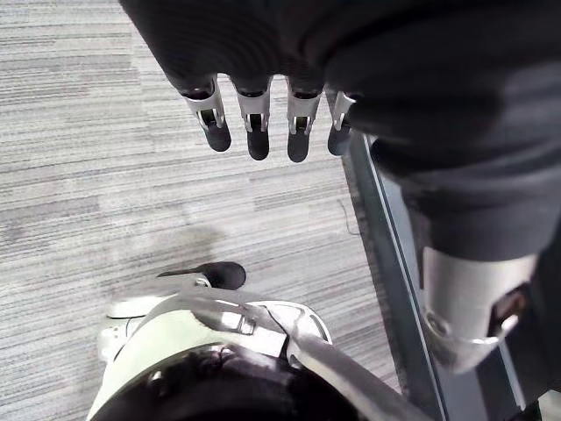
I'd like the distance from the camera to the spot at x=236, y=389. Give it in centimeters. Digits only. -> 12.3
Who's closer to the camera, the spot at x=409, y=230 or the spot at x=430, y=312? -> spot at x=430, y=312
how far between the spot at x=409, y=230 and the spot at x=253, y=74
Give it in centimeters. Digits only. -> 56.8
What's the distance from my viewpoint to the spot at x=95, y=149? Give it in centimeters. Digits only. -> 55.4
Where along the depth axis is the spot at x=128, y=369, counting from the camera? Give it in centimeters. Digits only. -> 14.3
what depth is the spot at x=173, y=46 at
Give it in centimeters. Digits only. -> 7.5
